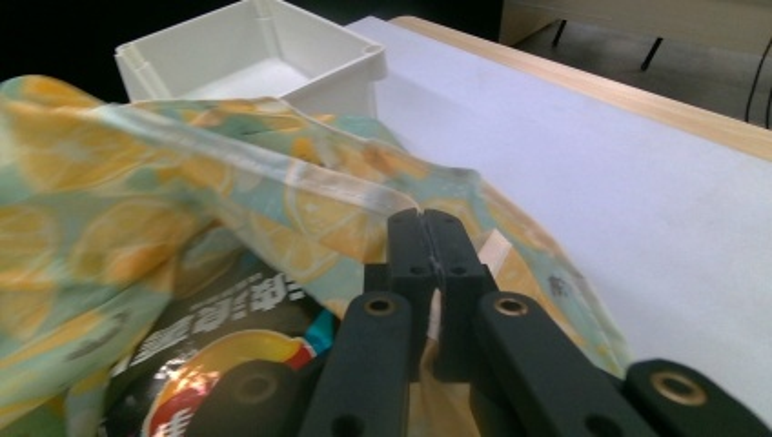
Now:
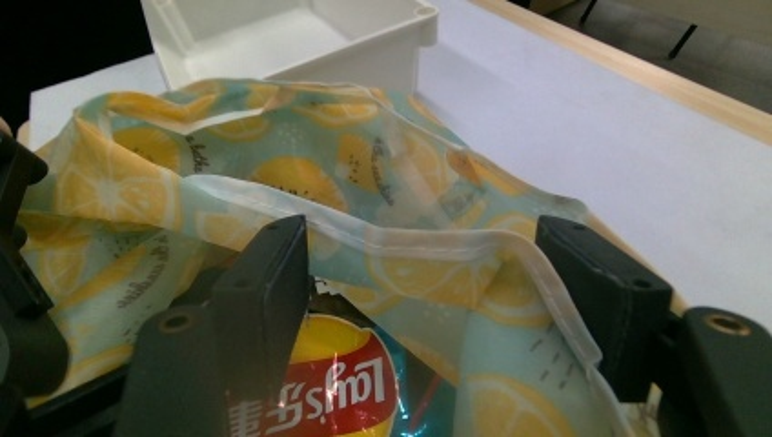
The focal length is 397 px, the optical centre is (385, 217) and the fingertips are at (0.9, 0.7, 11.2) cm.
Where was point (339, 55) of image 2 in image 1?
[298, 94]
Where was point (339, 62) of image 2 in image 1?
[300, 100]
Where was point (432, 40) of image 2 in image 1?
[382, 74]
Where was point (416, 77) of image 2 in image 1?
[374, 108]
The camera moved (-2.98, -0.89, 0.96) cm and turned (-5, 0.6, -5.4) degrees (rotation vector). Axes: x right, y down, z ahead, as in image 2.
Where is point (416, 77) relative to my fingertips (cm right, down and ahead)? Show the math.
In image 1: (374, 108)
Lens distortion: small
Without the rotation = (374, 108) rotated by (5, -0.6, 5.4) degrees = (382, 69)
Shift in x = 382 - 416 = -34 px
Pixels from centre = 382 - 385 = -3 px
Depth = (focal length · move right - pixels from centre · move ahead) / shift = (397 · (-2.98) - (-3) · 0.96) / (-34) = (-1183.06 - (-2.88)) / (-34) = -1180.18 / (-34) = 34.7 cm
Right of the camera = (x - centre x) · depth / focal length = (416 - 385) · 34.7 / 397 = 2.7 cm
Down from the camera = (y - centre y) · depth / focal length = (77 - 217) · 34.7 / 397 = -12.2 cm
From the fingertips = (right, down, depth) - fingertips = (2.7, -12.2, 34.7) - (0.9, 0.7, 11.2) = (1.8, -12.9, 23.5) cm
Between the fingers? no
